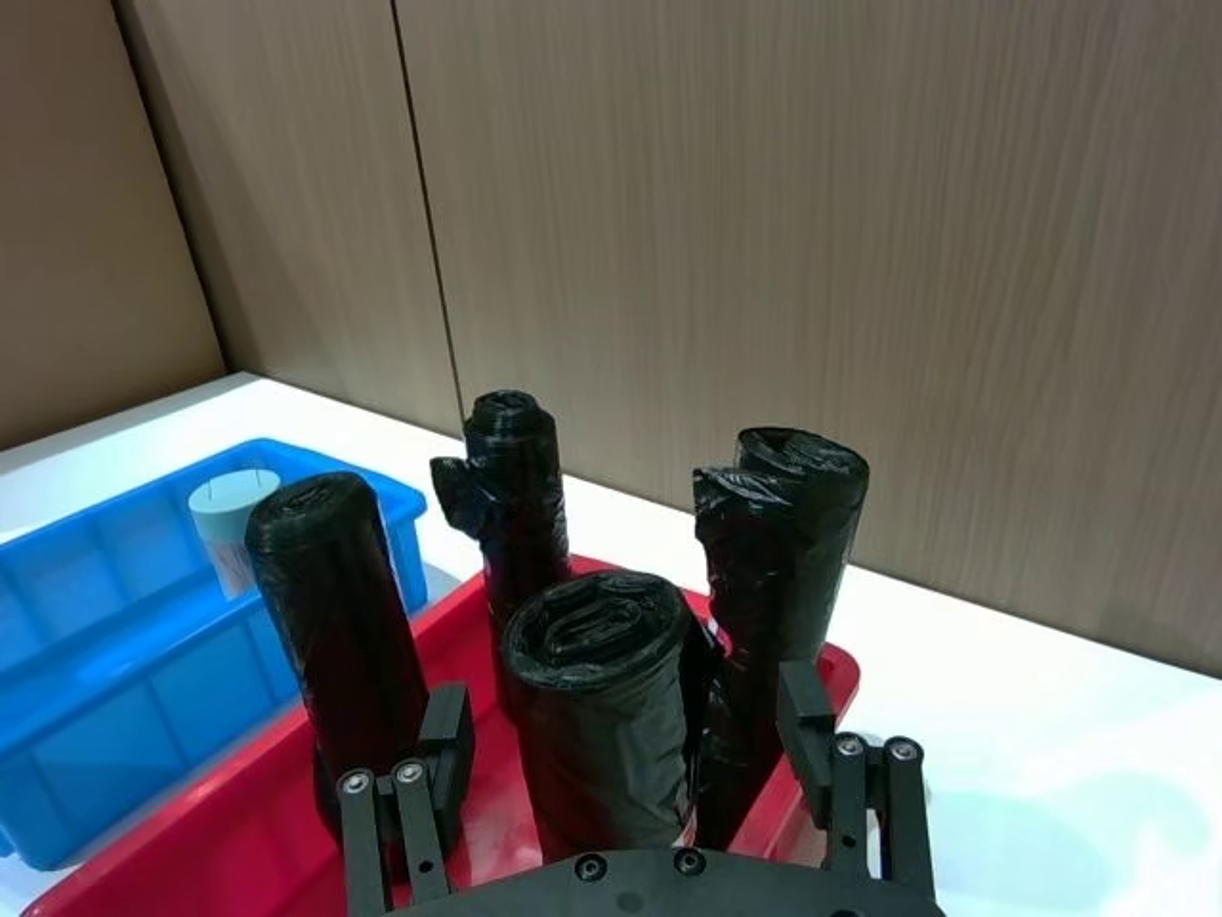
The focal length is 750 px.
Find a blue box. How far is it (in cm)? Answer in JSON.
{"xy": [134, 669], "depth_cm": 31.6}
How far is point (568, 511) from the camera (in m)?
0.560
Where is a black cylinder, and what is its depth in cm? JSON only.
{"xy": [604, 650], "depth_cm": 17.5}
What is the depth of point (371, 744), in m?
0.264
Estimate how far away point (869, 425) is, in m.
0.432
